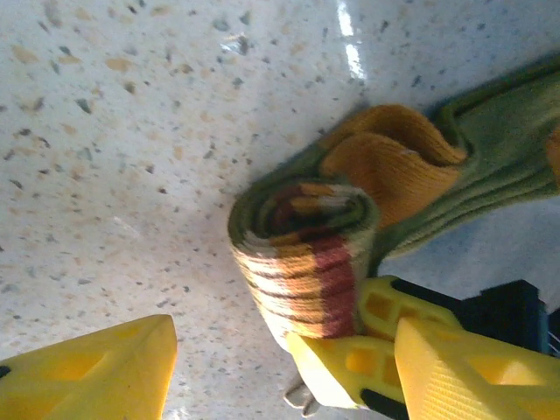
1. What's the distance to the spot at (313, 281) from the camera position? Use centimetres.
10.2 cm
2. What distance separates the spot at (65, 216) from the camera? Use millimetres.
92 mm
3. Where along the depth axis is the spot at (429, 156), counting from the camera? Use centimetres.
10.9 cm
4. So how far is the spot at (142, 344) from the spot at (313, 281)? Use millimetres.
50 mm
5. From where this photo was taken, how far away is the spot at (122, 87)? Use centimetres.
7.9 cm
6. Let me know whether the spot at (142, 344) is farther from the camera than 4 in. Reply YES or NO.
NO
